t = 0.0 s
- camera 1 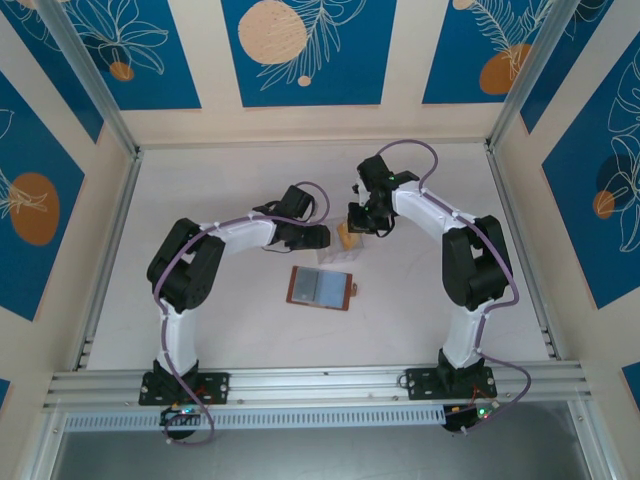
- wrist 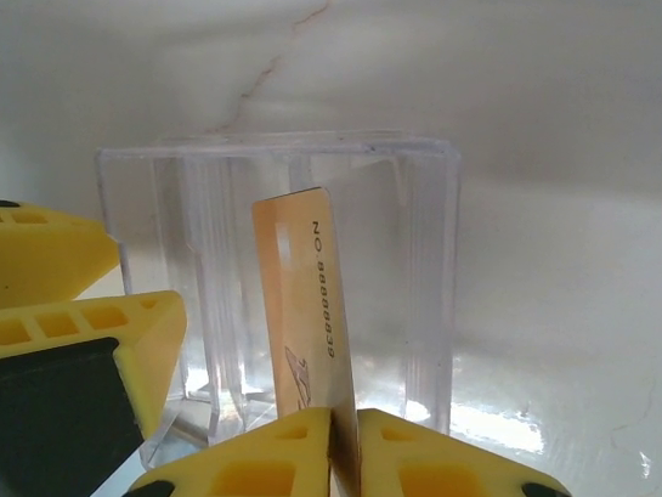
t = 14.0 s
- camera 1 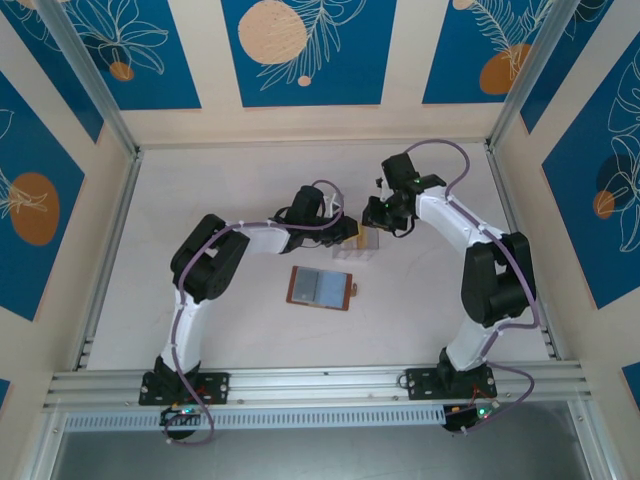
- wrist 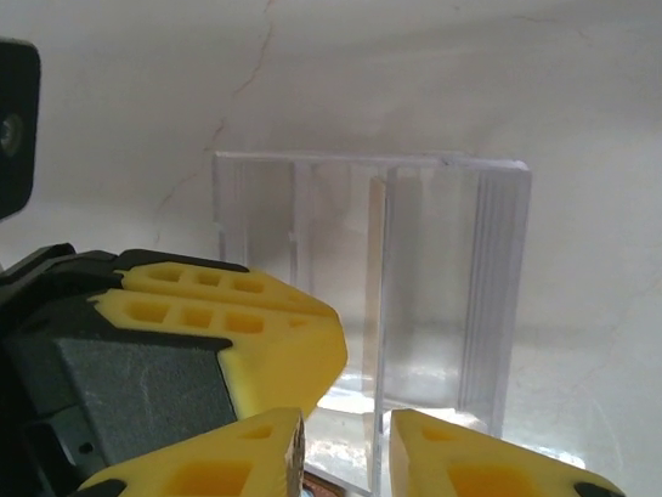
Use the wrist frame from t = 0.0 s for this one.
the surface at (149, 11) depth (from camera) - 167 millimetres.
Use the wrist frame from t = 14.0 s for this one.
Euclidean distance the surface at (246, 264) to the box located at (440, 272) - 87 millimetres.
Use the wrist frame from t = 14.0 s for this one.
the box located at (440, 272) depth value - 181 millimetres.
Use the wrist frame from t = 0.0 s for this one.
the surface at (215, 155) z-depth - 171 millimetres.
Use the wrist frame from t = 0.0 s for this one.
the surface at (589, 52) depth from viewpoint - 124 millimetres.
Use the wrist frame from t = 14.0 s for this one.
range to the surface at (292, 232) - 205 millimetres.
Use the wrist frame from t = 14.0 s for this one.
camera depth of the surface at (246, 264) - 216 millimetres.
